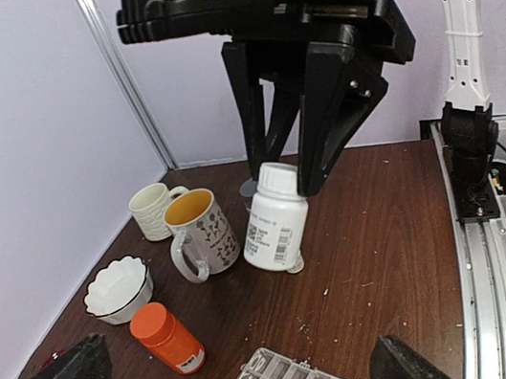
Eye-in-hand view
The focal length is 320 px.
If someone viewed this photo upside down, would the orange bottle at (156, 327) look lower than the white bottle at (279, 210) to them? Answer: no
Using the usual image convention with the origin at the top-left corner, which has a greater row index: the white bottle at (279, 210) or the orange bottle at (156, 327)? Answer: the orange bottle
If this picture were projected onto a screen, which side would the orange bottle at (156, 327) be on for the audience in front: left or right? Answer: left
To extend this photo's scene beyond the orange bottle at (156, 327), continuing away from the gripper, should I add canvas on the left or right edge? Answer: left
